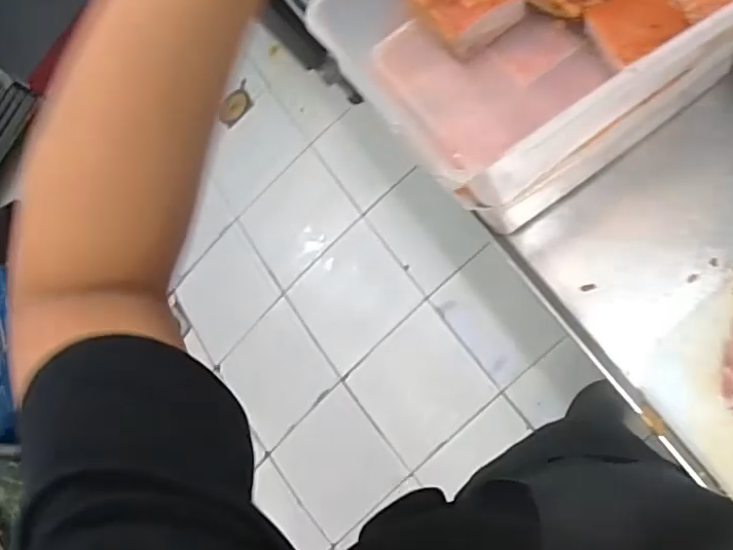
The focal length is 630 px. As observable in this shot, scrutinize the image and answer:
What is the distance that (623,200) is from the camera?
616 millimetres

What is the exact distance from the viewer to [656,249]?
1.915 feet

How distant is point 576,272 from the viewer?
0.61m

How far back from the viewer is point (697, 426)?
49.7 centimetres

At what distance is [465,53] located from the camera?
56.1cm
